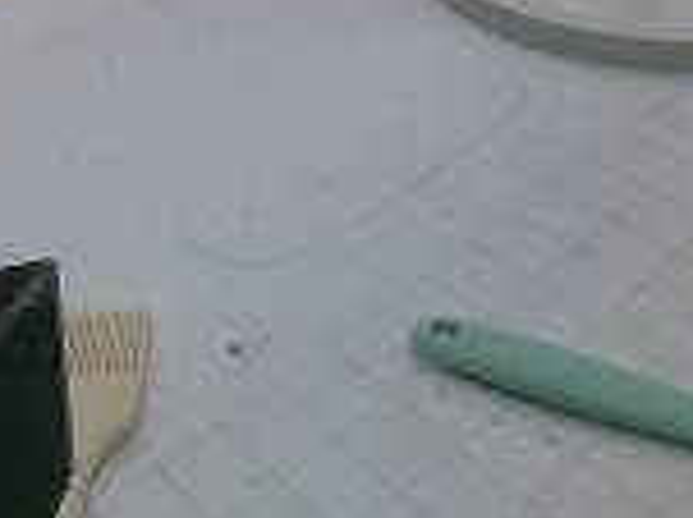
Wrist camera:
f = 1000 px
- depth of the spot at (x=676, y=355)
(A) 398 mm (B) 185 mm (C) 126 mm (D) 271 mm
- D
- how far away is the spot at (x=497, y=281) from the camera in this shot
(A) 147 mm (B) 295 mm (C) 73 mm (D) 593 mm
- B
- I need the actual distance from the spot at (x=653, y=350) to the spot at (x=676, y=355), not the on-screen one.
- 6 mm
